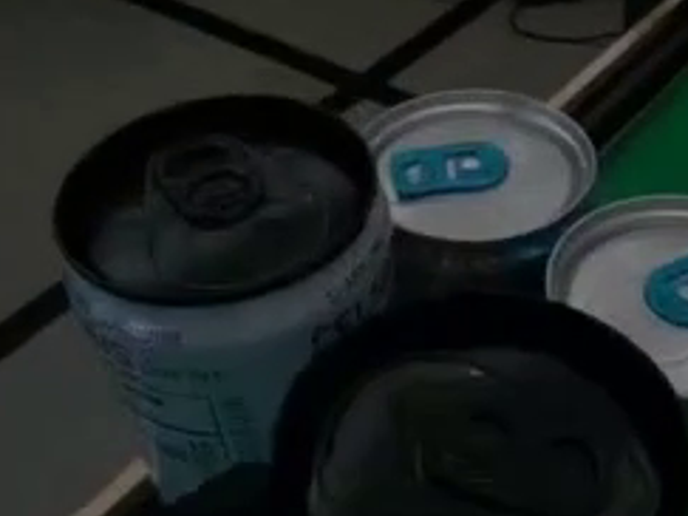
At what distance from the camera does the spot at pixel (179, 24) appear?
approximately 231.9 cm

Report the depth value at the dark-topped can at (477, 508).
approximately 11.3 cm

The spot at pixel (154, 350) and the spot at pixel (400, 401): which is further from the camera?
the spot at pixel (154, 350)

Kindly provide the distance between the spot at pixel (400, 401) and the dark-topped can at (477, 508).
approximately 1.9 cm

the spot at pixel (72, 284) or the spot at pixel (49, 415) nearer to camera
the spot at pixel (72, 284)

